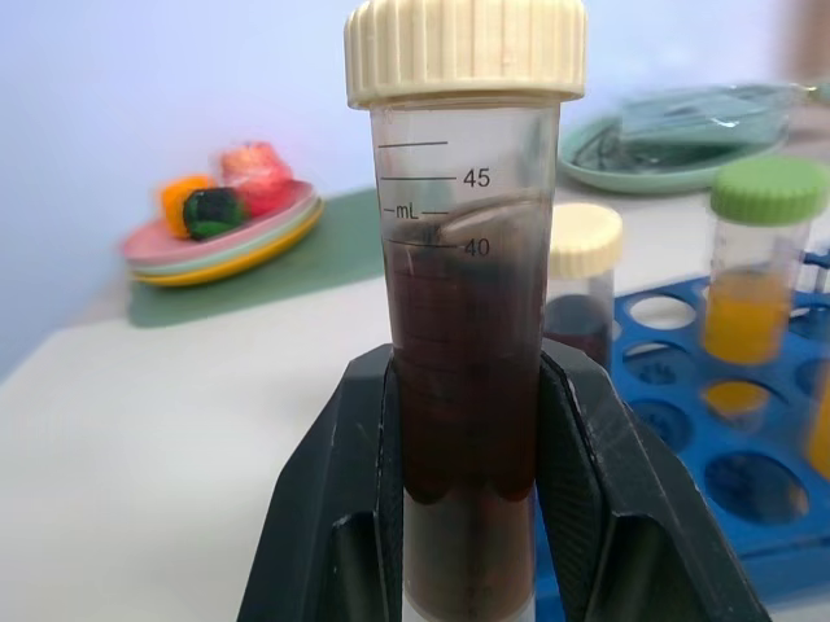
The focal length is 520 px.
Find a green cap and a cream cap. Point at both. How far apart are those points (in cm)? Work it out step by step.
Green cap: at (773, 191), depth ≈ 16.1 cm
Cream cap: at (410, 48), depth ≈ 6.2 cm
Gap across the image ≈ 11.3 cm
Depth gap = 16.1 − 6.2 = 9.9 cm
Straight-line distance = √(gap across the image² + depth gap²) = √(11.3² + 9.9²) = 15.0 cm
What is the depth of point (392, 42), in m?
0.062
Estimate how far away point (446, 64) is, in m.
0.061
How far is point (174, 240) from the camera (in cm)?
52.3
